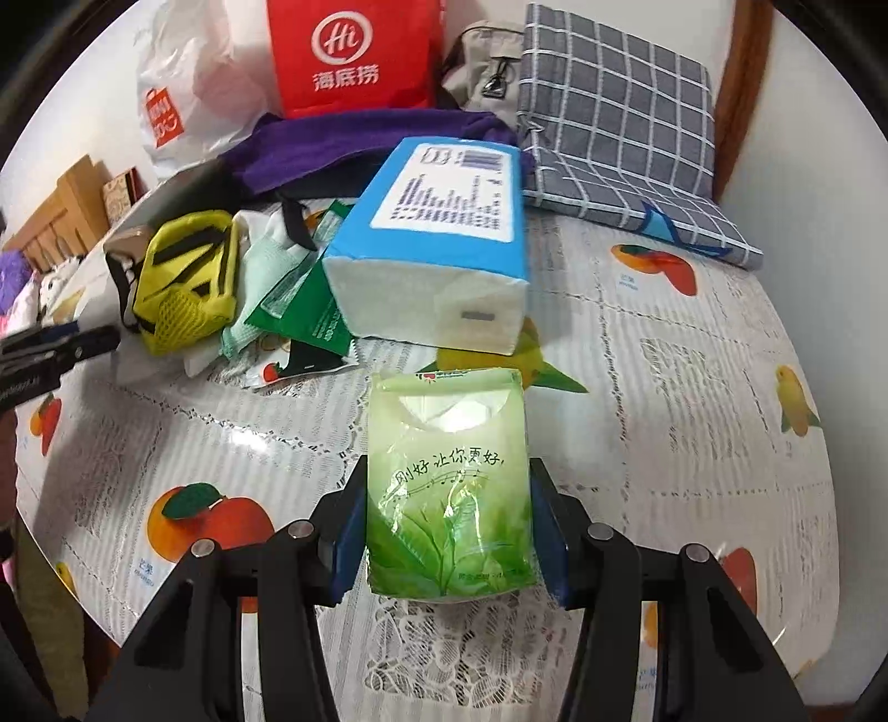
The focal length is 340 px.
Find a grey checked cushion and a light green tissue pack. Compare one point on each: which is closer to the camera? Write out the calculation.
Grey checked cushion: pixel (615, 114), depth ~ 27.0 cm
Light green tissue pack: pixel (448, 485), depth ~ 9.2 cm
Depths: 9.2 < 27.0
Closer to the camera: light green tissue pack
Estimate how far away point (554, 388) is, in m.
0.164
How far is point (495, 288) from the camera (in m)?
0.137
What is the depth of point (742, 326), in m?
0.204
